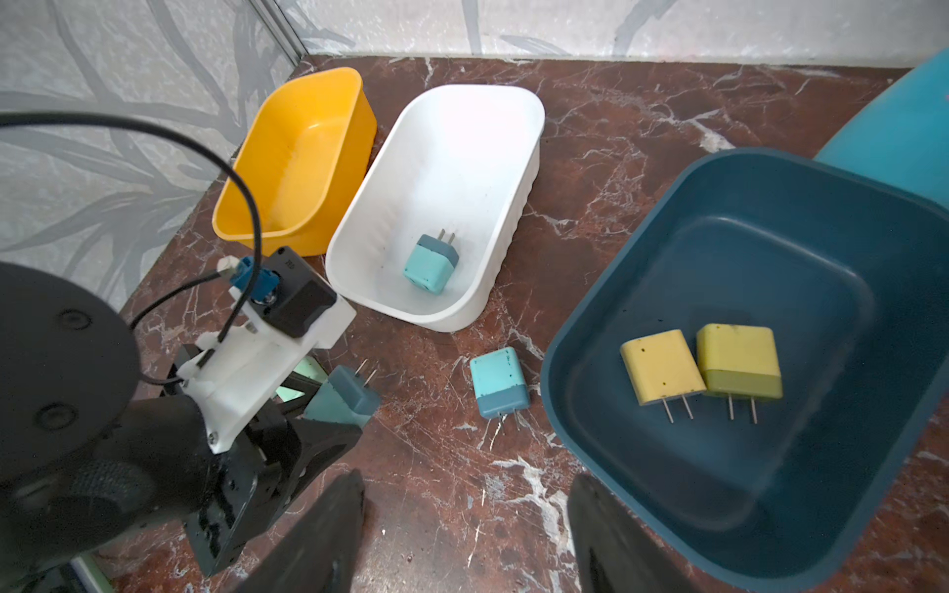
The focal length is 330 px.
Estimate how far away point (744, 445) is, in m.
0.23
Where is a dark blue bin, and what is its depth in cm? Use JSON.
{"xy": [776, 241], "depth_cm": 27.0}
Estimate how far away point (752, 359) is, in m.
0.23
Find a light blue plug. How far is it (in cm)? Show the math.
Pixel: (433, 260)
Edges: (418, 286), (444, 241)
Apparent span = √((444 - 418)² + (286 - 241)²) = 52 px
Real span ≈ 4.9 cm
Distance from the camera = focal length × real span / apparent span = 330 × 4.9 / 52 = 31.1 cm
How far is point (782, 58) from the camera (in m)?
0.35
